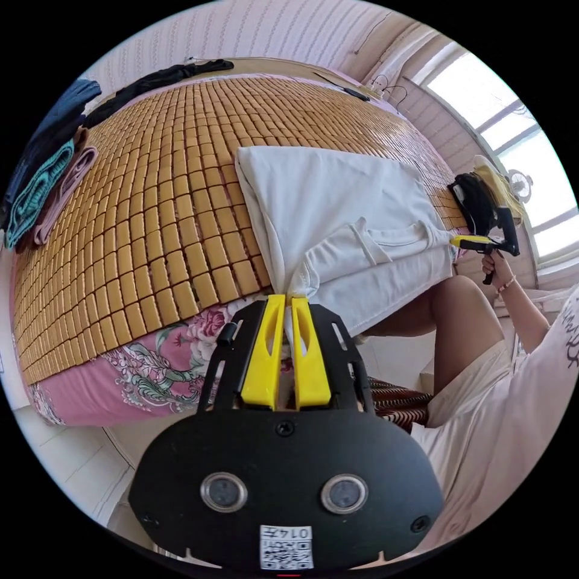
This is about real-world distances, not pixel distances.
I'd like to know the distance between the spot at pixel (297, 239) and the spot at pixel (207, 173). 190 mm
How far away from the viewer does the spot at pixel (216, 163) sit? 224 mm
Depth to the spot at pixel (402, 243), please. 300 mm
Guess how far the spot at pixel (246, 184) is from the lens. 225 mm
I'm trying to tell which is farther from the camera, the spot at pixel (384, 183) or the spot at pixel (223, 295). The spot at pixel (384, 183)
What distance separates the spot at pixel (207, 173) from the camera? 216 mm
